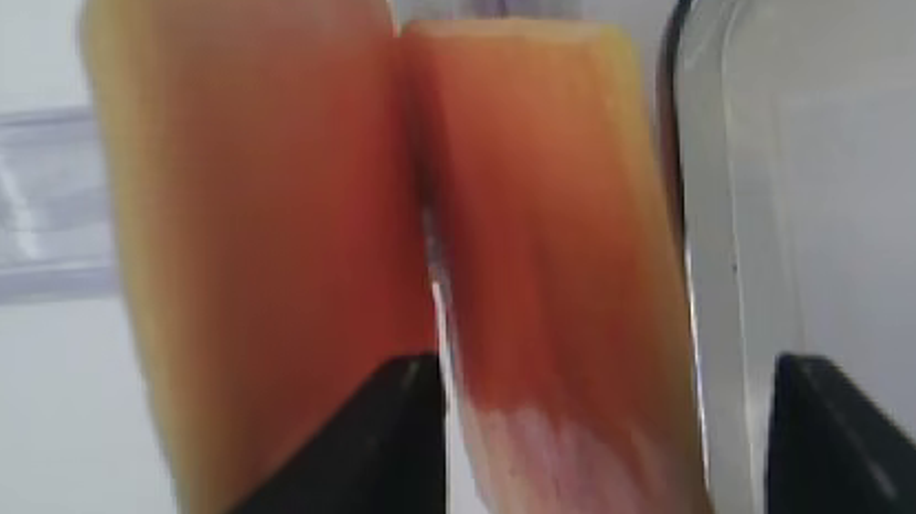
left shift needed to align gripper with the outer cheese slice @ column 246, row 265? Answer yes or no. Answer: yes
Based on the wrist camera, what up or down move of the end effector aligns it with the outer cheese slice @ column 246, row 265 (cm)? Answer: up: 1.9 cm
